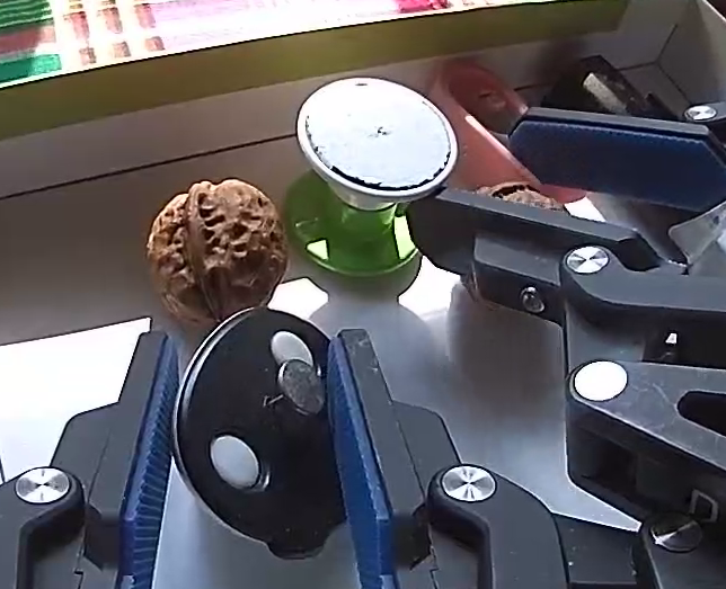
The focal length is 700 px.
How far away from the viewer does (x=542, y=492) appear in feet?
0.47

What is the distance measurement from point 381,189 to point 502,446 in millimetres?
61

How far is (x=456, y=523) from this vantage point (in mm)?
78

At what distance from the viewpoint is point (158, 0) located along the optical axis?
195 mm

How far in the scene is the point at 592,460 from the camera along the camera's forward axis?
90 mm

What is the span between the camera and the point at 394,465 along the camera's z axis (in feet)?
0.28

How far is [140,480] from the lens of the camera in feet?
0.27

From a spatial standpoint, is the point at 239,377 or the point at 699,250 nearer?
the point at 239,377

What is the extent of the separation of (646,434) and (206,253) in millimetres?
85

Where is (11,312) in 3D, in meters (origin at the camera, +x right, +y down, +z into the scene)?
(-0.074, 0.006, 0.134)

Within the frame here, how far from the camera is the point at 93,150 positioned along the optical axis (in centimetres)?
14.8

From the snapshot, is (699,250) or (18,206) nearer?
(18,206)

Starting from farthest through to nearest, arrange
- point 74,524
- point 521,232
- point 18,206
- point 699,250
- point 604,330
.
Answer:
point 699,250 → point 18,206 → point 521,232 → point 604,330 → point 74,524

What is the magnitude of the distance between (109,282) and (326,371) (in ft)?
0.18

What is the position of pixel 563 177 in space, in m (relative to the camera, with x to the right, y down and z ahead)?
(0.048, -0.026, 0.159)

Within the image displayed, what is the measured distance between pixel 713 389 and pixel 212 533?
3.52 inches

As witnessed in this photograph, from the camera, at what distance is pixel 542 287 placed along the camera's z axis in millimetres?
117

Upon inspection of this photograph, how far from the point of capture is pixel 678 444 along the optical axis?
0.248 feet

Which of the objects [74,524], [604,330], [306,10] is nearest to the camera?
[74,524]

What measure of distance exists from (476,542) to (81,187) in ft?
0.40

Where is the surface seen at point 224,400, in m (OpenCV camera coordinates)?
(-0.022, 0.018, 0.112)

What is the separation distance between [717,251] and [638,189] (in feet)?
0.22
